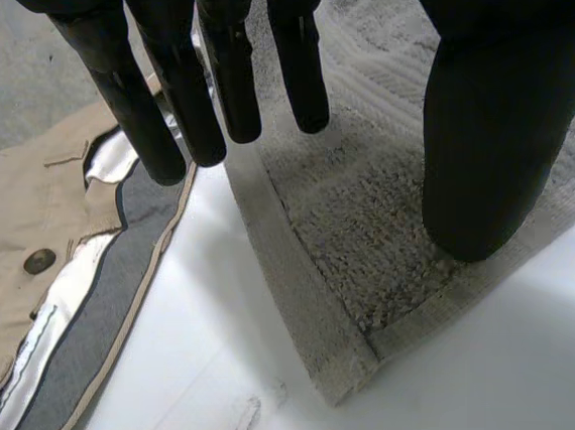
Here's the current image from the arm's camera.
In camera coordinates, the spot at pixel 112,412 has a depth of 5.7 inches.
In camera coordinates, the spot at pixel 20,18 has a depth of 20.0 inches.
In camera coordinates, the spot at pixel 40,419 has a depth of 6.3 inches.
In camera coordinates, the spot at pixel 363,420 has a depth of 4.2 inches.
